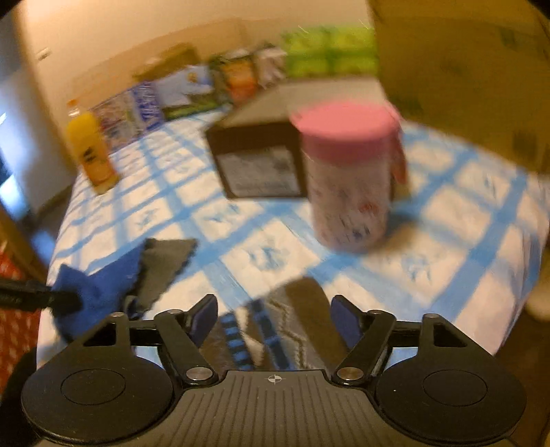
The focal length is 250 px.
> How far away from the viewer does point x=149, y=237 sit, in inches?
Estimated at 14.3 inches.
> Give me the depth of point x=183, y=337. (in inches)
3.0 inches, roughly.
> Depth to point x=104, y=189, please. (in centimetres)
Roughly 56.7 centimetres.
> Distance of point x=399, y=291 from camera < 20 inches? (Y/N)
Y.
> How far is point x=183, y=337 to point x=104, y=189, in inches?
Best guess: 26.2 inches.
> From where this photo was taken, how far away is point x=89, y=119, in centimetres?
47.4 centimetres from the camera.
